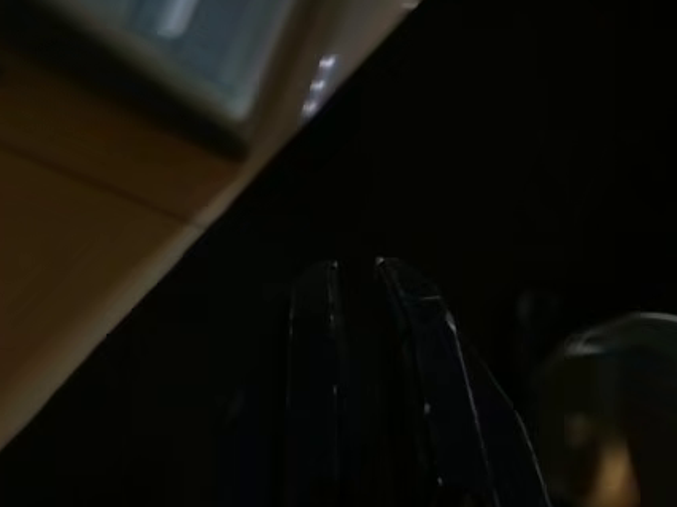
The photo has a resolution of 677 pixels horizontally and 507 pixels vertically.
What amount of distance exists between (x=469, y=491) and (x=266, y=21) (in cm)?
56.2

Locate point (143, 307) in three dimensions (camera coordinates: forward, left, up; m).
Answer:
(0.708, 0.214, -0.059)

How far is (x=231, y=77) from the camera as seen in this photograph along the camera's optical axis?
1.865 feet

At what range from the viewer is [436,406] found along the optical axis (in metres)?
0.072

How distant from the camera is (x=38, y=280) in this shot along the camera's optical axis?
71.8cm

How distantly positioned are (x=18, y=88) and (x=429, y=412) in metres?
0.756

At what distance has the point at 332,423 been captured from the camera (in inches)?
2.86

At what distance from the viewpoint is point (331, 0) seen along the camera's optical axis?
630 mm

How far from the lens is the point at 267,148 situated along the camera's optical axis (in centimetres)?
65.8

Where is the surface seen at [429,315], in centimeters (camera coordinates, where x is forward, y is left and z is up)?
(8.2, -1.2, -0.8)

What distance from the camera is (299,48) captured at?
0.639 metres

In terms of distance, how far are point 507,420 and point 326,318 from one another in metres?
0.025

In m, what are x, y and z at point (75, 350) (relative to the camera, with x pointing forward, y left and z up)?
(0.718, 0.294, -0.108)

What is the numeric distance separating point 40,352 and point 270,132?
14.32 inches

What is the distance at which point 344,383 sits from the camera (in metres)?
0.077

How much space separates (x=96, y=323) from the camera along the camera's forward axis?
0.713 m

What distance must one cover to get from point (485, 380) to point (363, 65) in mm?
608
